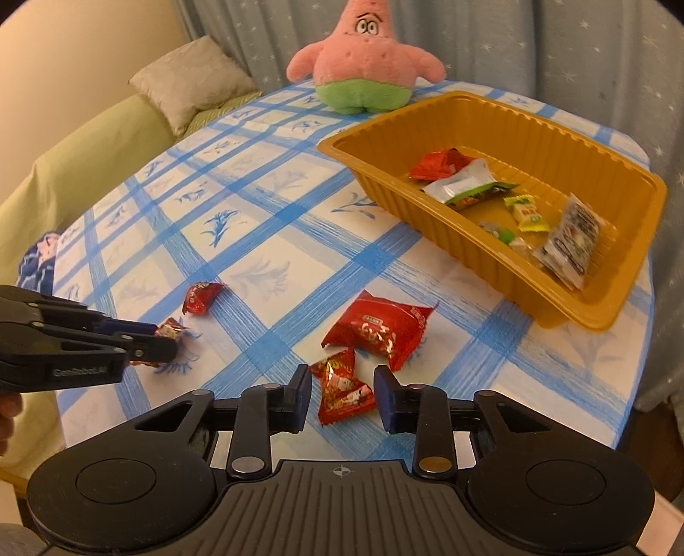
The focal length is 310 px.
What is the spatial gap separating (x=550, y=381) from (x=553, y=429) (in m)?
0.134

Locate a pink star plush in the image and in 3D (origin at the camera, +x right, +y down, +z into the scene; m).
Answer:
(368, 63), at (0.039, -0.337, 0.376)

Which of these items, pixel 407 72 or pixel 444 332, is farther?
pixel 407 72

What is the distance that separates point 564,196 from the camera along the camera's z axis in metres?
0.262

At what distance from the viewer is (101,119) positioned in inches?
36.93

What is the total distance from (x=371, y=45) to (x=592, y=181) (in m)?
0.354

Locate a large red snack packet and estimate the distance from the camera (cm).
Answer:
[380,332], 18.1 cm

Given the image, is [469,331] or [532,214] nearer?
[469,331]

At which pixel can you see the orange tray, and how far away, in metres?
(599, 316), 0.121 metres

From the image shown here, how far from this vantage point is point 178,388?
214 mm

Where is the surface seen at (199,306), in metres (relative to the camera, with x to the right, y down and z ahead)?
(-0.117, 0.009, 0.247)

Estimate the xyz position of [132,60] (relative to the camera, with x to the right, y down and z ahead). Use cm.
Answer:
(-104.4, -117.7, 101.1)

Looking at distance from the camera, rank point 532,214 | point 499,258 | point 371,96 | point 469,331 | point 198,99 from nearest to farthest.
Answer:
point 499,258 < point 469,331 < point 532,214 < point 371,96 < point 198,99

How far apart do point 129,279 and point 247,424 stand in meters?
0.332

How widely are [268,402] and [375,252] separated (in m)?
0.197

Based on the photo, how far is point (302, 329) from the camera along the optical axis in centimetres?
23.0

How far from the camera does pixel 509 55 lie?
1.422 ft

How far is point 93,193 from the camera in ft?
3.310

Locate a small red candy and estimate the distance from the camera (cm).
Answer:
[342,386], 17.6 cm

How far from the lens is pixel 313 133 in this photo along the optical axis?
0.443 metres

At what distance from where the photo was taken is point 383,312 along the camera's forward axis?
0.188m
